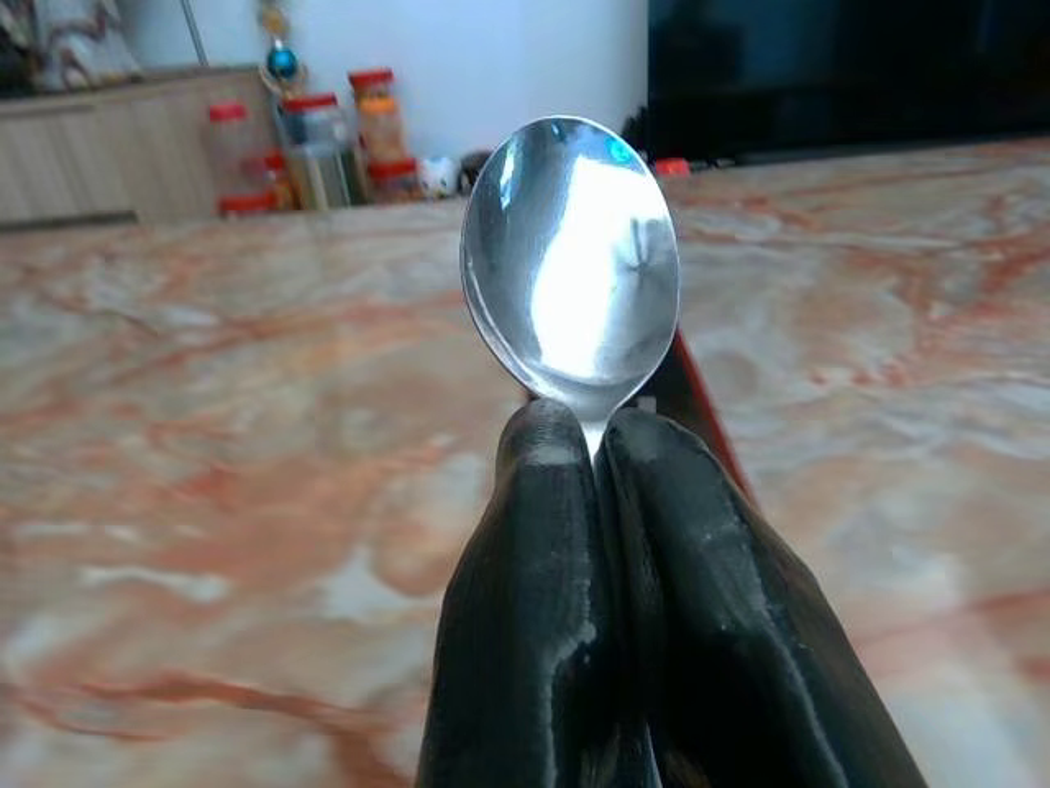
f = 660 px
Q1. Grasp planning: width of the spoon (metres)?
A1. 0.046 m.

